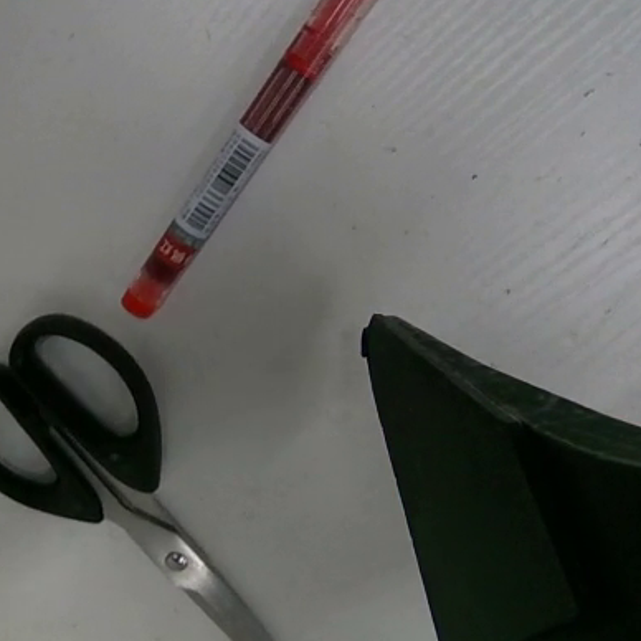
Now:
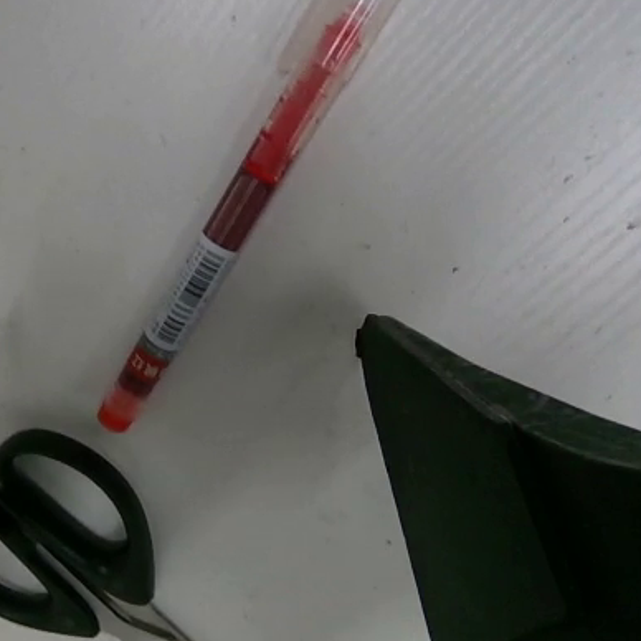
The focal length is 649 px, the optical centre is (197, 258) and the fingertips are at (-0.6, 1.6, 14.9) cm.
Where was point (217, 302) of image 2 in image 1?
[245, 194]
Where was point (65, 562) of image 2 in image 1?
[76, 447]
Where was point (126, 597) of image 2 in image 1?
[132, 483]
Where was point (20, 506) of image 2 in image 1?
[39, 388]
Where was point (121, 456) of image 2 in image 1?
[139, 345]
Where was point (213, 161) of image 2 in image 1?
[254, 57]
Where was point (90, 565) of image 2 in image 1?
[100, 451]
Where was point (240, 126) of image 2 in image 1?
[283, 23]
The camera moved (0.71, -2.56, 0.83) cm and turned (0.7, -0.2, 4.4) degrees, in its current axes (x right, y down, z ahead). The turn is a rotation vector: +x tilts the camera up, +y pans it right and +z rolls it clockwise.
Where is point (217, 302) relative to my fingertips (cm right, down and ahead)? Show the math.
Match in image 1: (245, 194)
Lens distortion: small
With the camera's turn undone = (245, 194) rotated by (-0.7, 0.2, -4.4) degrees = (242, 198)
Shift in y = 198 - 302 = -104 px
Pixels from centre = 198 - 258 = -60 px
Depth = (focal length × move down - pixels from centre × move ahead) / shift = (649 × (-2.56) - (-60) × 0.83) / (-104) = (-1661.44 - (-49.8)) / (-104) = -1611.64 / (-104) = 15.5 cm
Right of the camera = (x - centre x) × depth / focal length = (217 - 197) × 15.5 / 649 = 0.5 cm
Down from the camera = (y - centre y) × depth / focal length = (302 - 258) × 15.5 / 649 = 1.1 cm
Offset = (right, down, depth) - fingertips = (0.5, 1.1, 15.5) - (-0.6, 1.6, 14.9) = (1.1, -0.5, 0.6) cm
Would the fingertips close on that exact spot? maybe
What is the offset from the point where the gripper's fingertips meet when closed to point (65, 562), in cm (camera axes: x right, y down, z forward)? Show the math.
Match in image 1: (76, 447)
Lens distortion: small
With the camera's turn undone = (76, 447) rotated by (-0.7, 0.2, -4.4) degrees = (93, 464)
Shift in y = 464 - 562 = -98 px
Pixels from centre = 464 - 258 = 206 px
Depth = (focal length × move down - pixels from centre × move ahead) / shift = (649 × (-2.56) - 206 × 0.83) / (-98) = (-1661.44 - 170.98) / (-98) = -1832.42 / (-98) = 18.7 cm
Right of the camera = (x - centre x) × depth / focal length = (65 - 197) × 18.7 / 649 = -3.8 cm
Down from the camera = (y - centre y) × depth / focal length = (562 - 258) × 18.7 / 649 = 8.8 cm
Offset = (right, down, depth) - fingertips = (-3.8, 8.8, 18.7) - (-0.6, 1.6, 14.9) = (-3.2, 7.2, 3.8) cm
Would the fingertips close on that exact spot? no
